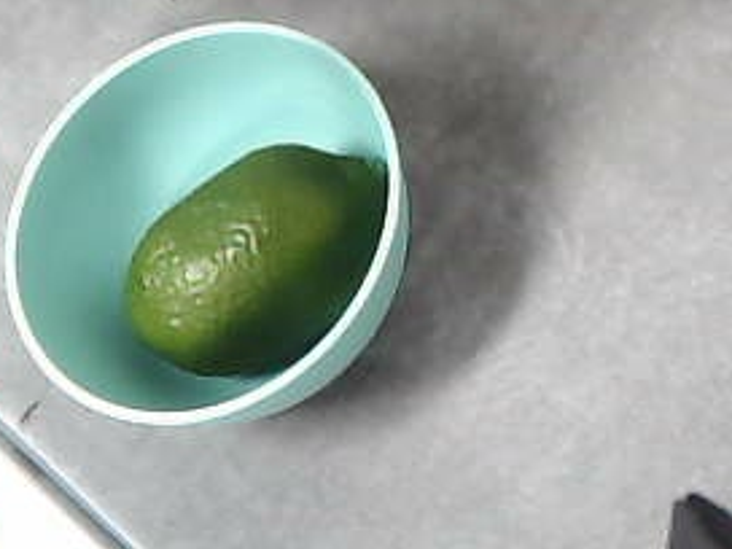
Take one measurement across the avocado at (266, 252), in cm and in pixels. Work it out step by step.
Actual size ≈ 8.0 cm
Edges: (162, 356), (362, 157)
Size in pixels = √((362 − 162)² + (356 − 157)²) = 282 px
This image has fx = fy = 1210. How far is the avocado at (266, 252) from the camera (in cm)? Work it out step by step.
Distance = focal length × actual size / size in pixels = 1210 × 8.0 / 282 = 34.3 cm
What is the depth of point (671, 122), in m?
0.351
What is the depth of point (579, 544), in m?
0.318
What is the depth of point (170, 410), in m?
0.313
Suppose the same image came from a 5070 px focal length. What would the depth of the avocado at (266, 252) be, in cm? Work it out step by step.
Distance = focal length × actual size / size in pixels = 5070 × 8.0 / 282 = 143.8 cm
